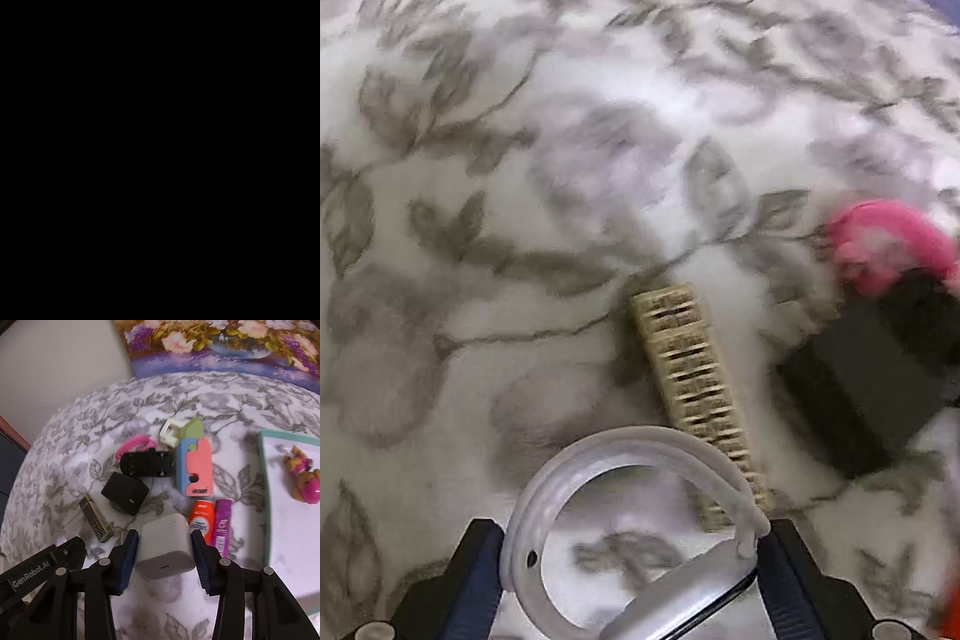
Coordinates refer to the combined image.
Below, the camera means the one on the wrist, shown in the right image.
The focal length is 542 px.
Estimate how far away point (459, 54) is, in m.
0.208
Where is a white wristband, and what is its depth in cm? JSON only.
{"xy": [673, 614], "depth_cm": 10.8}
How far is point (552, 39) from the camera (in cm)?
22.0
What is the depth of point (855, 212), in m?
0.207
